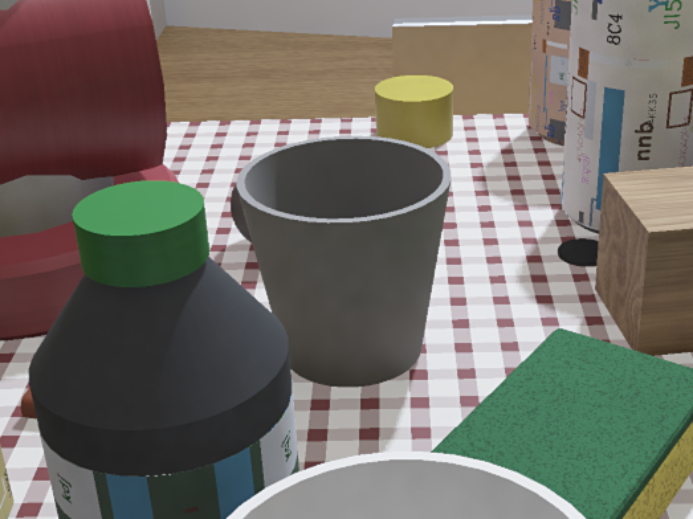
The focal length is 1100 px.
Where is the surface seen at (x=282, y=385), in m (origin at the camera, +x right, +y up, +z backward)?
(-0.016, -0.031, -0.269)

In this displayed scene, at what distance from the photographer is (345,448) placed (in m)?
0.39

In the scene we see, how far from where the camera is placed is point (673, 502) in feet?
1.15

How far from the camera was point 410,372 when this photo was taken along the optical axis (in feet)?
1.39

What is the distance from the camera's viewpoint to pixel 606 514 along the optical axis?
0.30 m

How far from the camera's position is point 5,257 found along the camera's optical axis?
45.0 cm

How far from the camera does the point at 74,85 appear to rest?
0.44m

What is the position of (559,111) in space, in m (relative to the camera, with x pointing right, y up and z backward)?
(0.119, 0.082, -0.606)

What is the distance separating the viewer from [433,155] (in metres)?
0.42

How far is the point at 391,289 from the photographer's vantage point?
39.4 cm

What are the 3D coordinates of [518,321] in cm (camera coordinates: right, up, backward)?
(7.2, -2.6, -45.5)

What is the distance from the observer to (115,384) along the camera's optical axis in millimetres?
249

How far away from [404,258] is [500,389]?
0.06m
